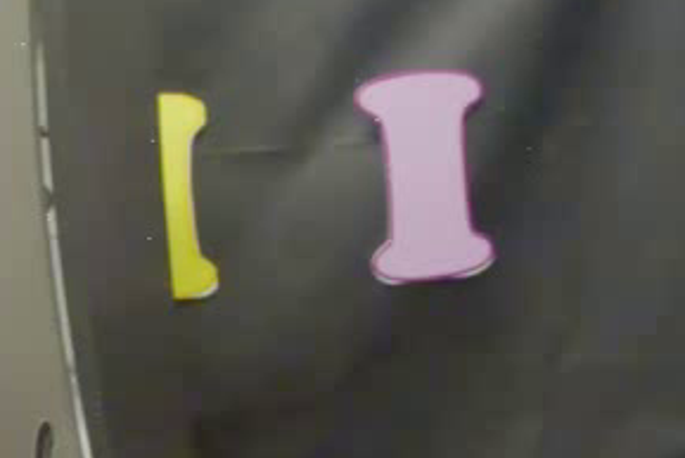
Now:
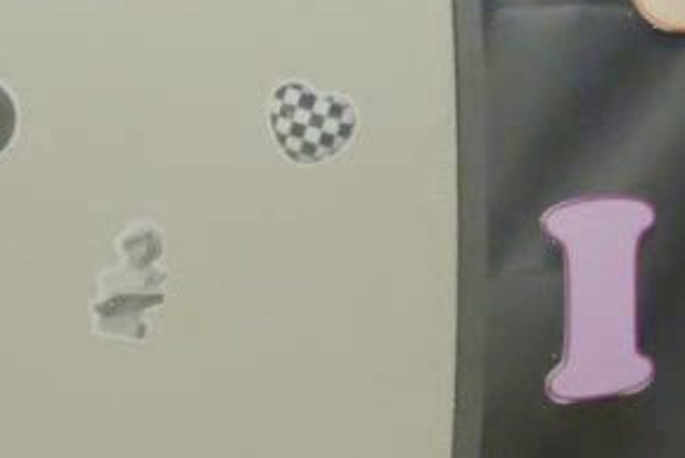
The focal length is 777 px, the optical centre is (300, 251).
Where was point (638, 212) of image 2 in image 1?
[463, 86]
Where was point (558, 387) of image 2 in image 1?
[384, 268]
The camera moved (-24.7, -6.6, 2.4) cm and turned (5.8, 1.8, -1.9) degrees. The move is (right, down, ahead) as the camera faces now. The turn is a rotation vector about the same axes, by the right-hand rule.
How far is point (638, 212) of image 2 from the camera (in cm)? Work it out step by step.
Match in image 1: (463, 86)
Lens distortion: too large to triangulate
Depth ≈ 90.5 cm
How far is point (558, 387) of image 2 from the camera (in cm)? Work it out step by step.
Match in image 1: (384, 268)
Lens distortion: too large to triangulate
Depth ≈ 91.4 cm
